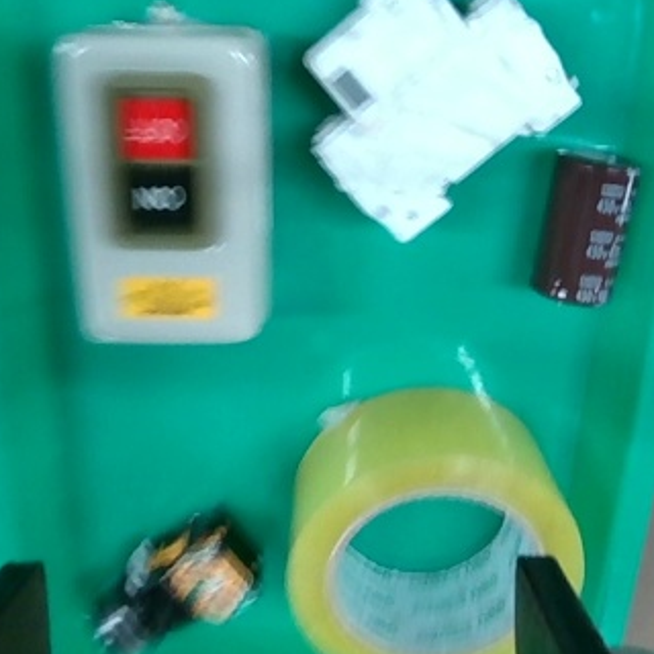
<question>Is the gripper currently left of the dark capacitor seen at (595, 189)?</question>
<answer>Yes</answer>
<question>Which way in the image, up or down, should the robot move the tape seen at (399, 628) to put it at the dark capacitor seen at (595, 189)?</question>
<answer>Up</answer>
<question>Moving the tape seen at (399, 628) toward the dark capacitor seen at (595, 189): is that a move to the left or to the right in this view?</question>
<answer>Right</answer>
